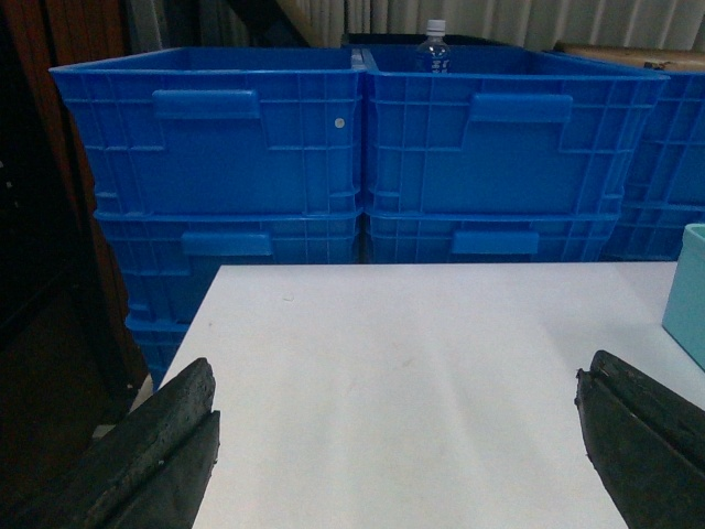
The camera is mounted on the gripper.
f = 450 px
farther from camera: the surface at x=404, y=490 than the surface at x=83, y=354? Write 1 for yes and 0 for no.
0
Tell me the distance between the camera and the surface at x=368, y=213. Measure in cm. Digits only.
52.9
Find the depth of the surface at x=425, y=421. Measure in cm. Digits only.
33.3
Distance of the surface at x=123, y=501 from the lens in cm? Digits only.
7.1
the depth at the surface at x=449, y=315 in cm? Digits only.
44.8
